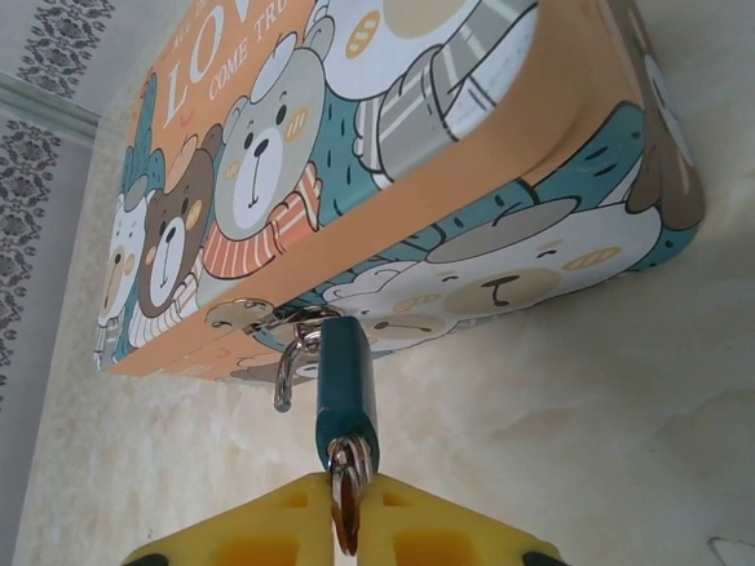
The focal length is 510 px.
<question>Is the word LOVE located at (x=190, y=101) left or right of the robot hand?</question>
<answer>left</answer>
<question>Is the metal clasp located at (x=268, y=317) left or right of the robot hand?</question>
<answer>left</answer>
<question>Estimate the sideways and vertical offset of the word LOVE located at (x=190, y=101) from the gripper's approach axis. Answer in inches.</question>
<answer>left by 1.9 inches; up by 2.4 inches</answer>
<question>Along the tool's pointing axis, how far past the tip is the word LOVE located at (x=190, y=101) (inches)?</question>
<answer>4.0 inches</answer>
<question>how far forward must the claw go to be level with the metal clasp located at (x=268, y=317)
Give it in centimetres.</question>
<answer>4.2 centimetres</answer>
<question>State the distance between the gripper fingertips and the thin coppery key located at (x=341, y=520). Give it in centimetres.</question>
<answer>1.3 centimetres</answer>
